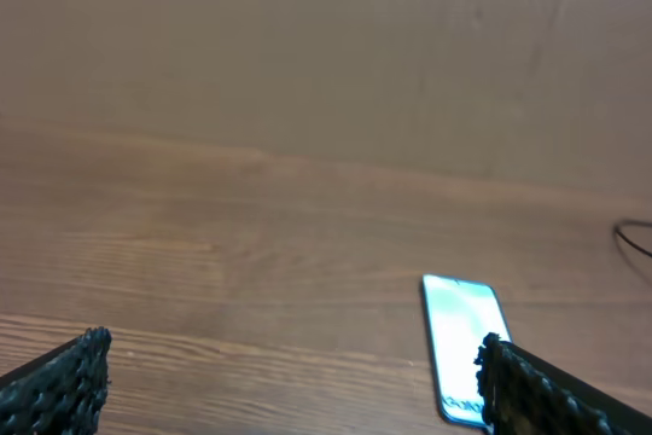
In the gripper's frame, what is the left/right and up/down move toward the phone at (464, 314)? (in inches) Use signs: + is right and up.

+6.3, -6.9

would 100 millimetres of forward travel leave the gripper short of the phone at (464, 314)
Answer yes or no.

Yes

